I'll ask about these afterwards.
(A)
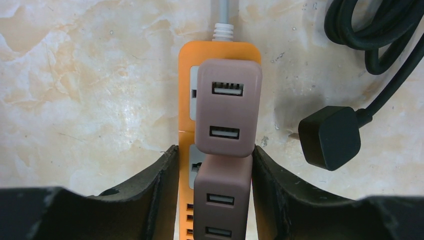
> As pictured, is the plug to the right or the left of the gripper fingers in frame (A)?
right
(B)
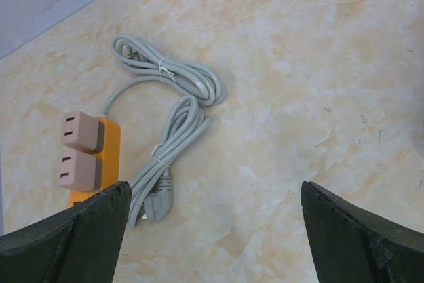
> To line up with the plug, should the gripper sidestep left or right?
left
